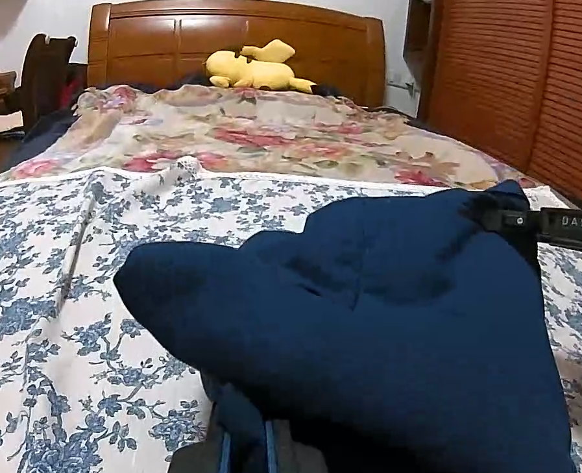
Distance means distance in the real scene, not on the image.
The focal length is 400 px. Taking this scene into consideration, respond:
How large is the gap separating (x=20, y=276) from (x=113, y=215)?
0.157 metres

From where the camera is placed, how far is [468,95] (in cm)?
143.2

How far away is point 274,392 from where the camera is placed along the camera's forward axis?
0.330ft

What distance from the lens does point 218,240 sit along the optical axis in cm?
47.2

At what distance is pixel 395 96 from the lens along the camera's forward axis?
2035mm

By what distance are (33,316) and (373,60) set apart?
195.7 cm

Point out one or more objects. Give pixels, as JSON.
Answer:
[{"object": "navy garment", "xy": [375, 327]}]

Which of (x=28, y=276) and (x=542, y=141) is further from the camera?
(x=542, y=141)

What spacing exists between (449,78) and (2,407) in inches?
70.47

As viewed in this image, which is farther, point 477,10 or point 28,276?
point 477,10

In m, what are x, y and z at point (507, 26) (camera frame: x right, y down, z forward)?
(0.780, -0.795, 1.156)

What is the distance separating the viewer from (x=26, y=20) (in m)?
1.425

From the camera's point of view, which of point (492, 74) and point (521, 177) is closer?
point (521, 177)

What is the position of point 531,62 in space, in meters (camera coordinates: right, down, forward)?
(0.799, -0.620, 1.078)

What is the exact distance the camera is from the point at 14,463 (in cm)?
16.1

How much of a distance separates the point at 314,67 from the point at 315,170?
1.207 metres

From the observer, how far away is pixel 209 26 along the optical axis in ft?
5.360

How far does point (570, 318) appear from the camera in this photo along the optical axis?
41.5cm
